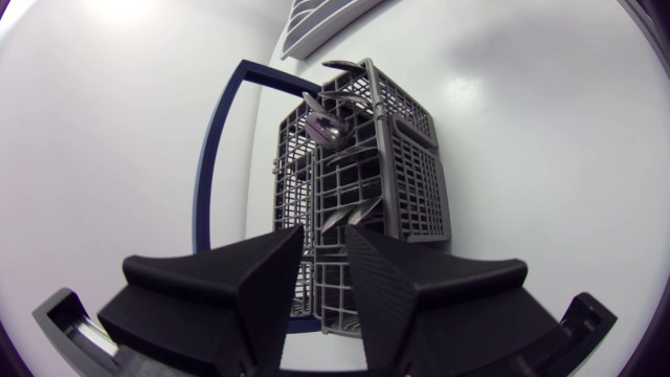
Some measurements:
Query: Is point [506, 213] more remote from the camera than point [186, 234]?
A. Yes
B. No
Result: B. No
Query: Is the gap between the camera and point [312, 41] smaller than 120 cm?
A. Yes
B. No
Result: A. Yes
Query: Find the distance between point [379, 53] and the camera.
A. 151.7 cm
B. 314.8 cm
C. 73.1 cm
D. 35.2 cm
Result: D. 35.2 cm
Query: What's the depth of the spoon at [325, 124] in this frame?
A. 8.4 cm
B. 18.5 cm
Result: B. 18.5 cm
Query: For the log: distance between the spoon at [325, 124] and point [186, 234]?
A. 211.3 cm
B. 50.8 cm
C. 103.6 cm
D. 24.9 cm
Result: B. 50.8 cm
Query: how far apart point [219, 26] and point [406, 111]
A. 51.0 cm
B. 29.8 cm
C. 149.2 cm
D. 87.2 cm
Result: D. 87.2 cm
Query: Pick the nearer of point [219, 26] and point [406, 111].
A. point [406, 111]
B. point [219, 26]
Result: A. point [406, 111]
